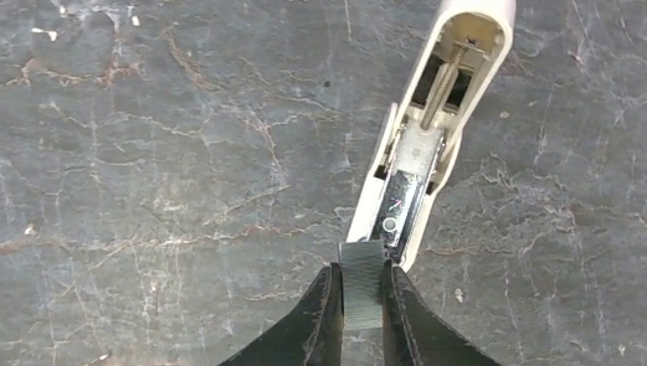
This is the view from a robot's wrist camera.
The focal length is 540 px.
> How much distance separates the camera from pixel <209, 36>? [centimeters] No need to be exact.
Close to 21 cm.
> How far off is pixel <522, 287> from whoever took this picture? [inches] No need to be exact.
Roughly 8 in from the viewpoint.
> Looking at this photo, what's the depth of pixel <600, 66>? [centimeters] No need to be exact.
Pixel <600, 66> sits about 21 cm away.
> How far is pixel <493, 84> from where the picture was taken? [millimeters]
The camera is 211 mm from pixel <493, 84>.
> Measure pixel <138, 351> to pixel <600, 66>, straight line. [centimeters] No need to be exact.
About 22 cm.
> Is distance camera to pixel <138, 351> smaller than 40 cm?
yes
